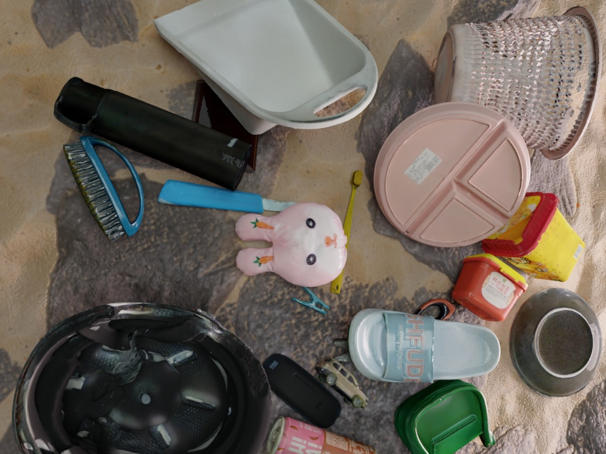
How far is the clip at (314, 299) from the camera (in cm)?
83.9
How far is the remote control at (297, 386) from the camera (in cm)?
81.6
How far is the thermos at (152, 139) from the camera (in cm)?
75.6
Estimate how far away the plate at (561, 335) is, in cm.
94.6
